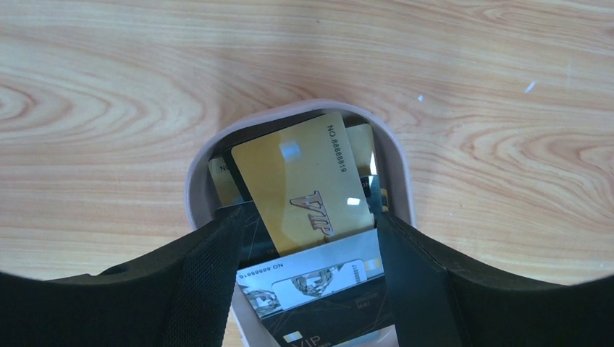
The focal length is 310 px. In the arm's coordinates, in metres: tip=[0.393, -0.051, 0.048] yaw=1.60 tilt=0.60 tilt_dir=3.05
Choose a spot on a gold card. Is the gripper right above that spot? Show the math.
Gold card: at (295, 163)
Going straight down, the gripper lands at: (309, 206)
Error right in the picture: about -0.007 m
Error up in the picture: about 0.023 m
Picture right, in the arm's axes = (cos(yaw), sin(yaw)) = (cos(1.60), sin(1.60)) = (-0.029, 1.000)
Picture up, in the arm's axes = (-sin(yaw), cos(yaw)) = (-1.000, -0.029)
Move = error right * picture right + error up * picture up = -0.007 * (-0.029, 1.000) + 0.023 * (-1.000, -0.029) = (-0.023, -0.008) m
New position = tip + move = (0.393, -0.051) + (-0.023, -0.008) = (0.370, -0.059) m
Length of the move = sqrt((-0.023)^2 + (-0.008)^2) = 0.024 m
Lined up (within 0.02 m)? 0.024 >= 0.02, so no
